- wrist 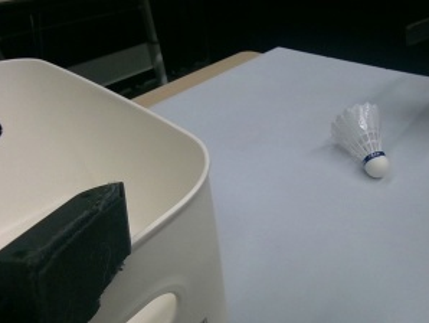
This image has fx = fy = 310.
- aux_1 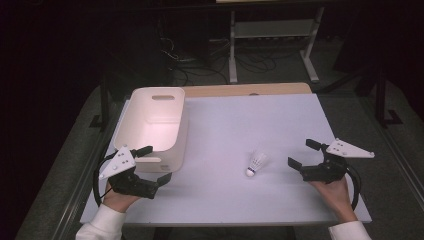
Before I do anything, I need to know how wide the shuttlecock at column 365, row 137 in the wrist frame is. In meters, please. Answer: Around 0.046 metres
